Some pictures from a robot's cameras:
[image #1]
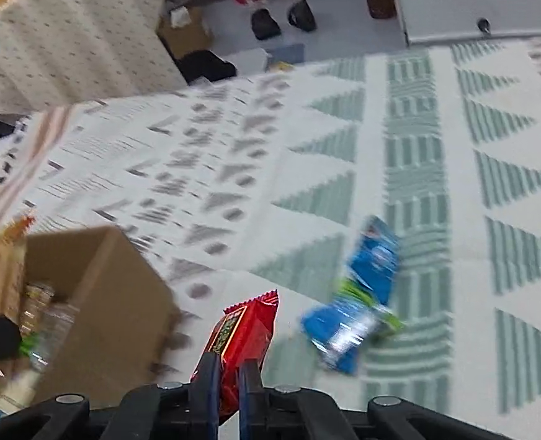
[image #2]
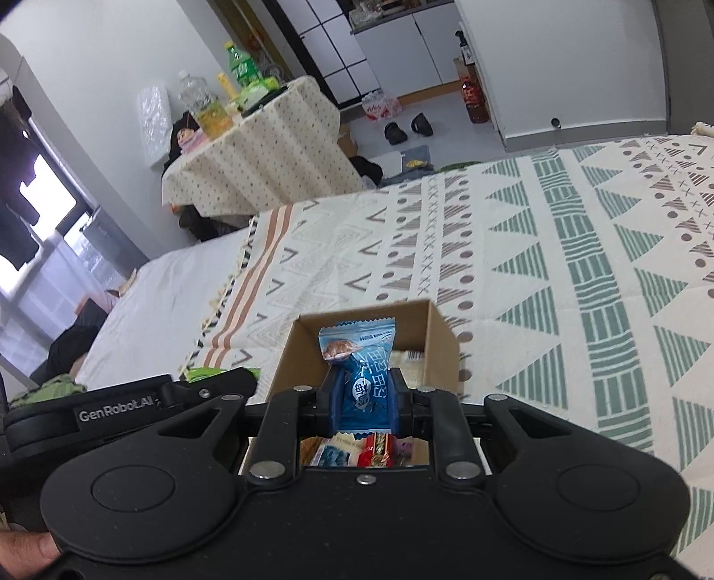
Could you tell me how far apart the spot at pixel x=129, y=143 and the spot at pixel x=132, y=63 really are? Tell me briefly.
Straight line: 49.8 cm.
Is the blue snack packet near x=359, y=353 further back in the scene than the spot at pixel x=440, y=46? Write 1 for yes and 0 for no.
0
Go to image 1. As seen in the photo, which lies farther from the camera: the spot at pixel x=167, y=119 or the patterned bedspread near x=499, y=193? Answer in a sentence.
That's the spot at pixel x=167, y=119.
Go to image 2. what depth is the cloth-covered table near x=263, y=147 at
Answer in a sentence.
It's 78.8 cm away.
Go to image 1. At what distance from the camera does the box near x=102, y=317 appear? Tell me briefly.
Close to 25.6 cm.
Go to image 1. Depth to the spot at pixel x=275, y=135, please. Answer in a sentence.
It's roughly 50.2 cm from the lens.
